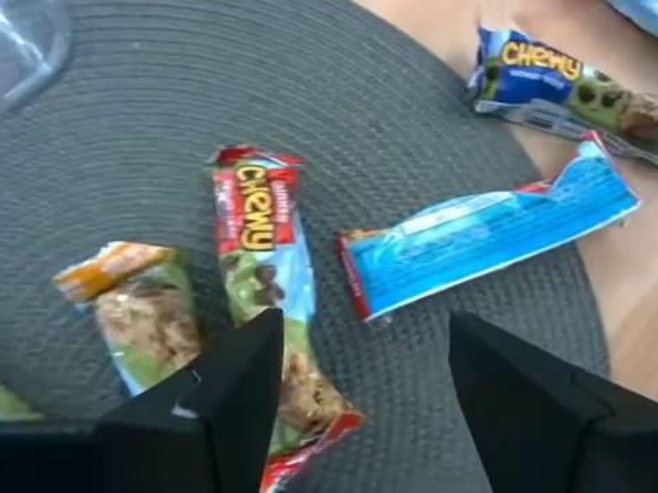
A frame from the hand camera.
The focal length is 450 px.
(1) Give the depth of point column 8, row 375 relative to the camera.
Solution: 15.2 centimeters.
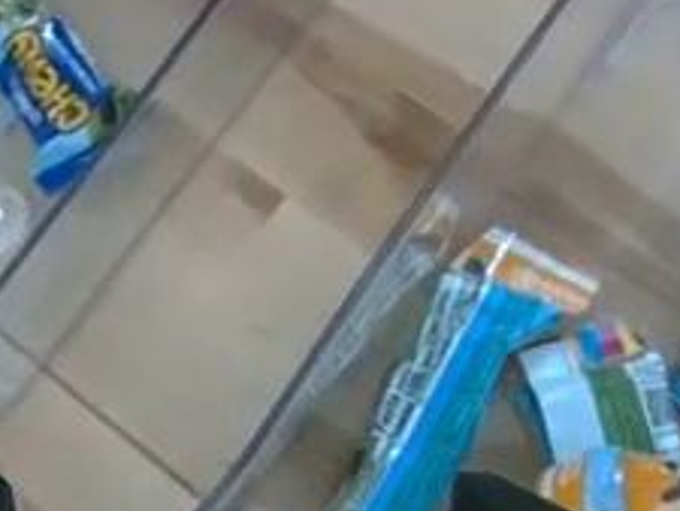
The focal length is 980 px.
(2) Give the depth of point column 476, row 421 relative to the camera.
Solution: 25.7 centimeters.
